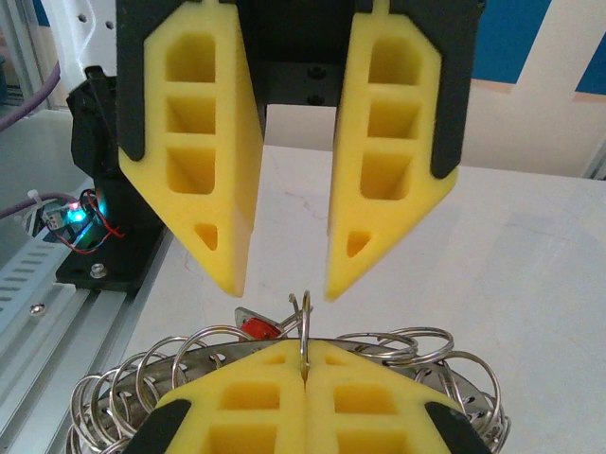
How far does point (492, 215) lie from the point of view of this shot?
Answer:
49.8 cm.
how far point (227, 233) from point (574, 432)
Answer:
30.5 cm.
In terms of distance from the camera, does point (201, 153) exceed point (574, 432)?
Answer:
No.
